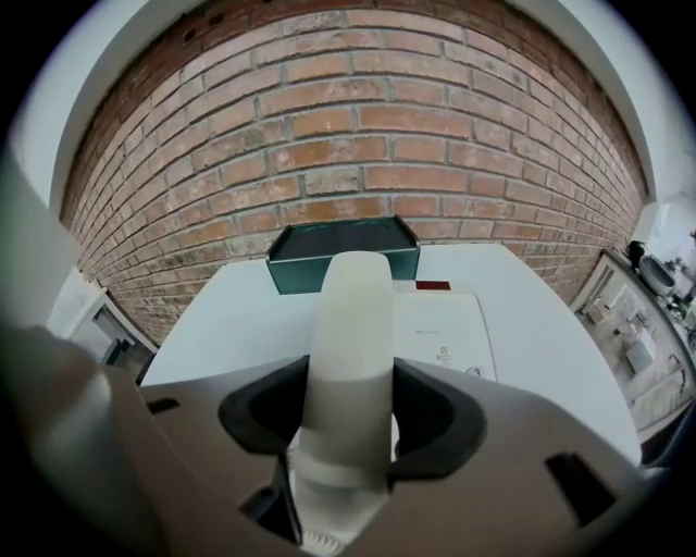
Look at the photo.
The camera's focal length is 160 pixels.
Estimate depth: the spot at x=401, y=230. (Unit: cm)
Around 29.4 centimeters.

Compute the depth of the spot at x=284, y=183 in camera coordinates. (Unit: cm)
I'd estimate 29.9 centimeters.

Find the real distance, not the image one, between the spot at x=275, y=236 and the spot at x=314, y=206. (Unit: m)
~0.124 meters

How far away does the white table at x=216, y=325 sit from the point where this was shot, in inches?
It's about 9.5 inches away.

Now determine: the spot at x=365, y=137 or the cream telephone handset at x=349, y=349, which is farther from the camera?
the spot at x=365, y=137

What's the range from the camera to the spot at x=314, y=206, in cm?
Depth: 33.2 centimeters.

